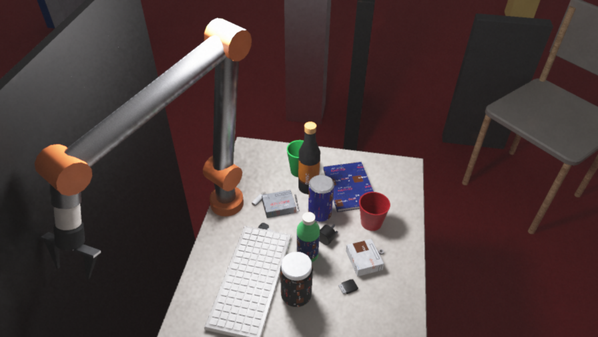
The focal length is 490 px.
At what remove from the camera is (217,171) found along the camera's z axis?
1247 mm

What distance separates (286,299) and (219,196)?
0.35m

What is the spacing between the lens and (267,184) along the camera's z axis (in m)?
1.43

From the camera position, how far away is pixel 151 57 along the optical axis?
4.655 feet

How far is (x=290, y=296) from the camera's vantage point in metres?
1.11

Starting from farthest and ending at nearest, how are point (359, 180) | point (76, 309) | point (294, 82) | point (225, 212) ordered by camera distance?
point (294, 82)
point (359, 180)
point (225, 212)
point (76, 309)

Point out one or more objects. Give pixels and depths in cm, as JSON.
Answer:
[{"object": "charger", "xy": [327, 234], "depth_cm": 124.9}, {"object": "bottle", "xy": [308, 158], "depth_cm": 130.4}, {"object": "box", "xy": [278, 203], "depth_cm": 134.0}, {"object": "jar", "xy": [296, 279], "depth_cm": 106.1}]

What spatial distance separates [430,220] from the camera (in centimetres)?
225.3

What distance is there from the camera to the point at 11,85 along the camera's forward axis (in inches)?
34.39

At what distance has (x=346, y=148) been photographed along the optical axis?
2.45 m

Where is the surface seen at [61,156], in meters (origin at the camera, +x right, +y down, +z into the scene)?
(-0.440, -0.022, 0.898)

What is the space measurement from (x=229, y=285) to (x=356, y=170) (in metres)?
0.53

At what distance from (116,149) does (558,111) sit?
1810 mm

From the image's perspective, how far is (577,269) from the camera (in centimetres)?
206.7

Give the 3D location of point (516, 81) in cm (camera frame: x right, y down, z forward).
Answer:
(104.0, -41.6, 231.7)

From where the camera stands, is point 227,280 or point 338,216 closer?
point 227,280

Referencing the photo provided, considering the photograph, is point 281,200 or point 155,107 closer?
point 155,107

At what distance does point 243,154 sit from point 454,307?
107.1cm
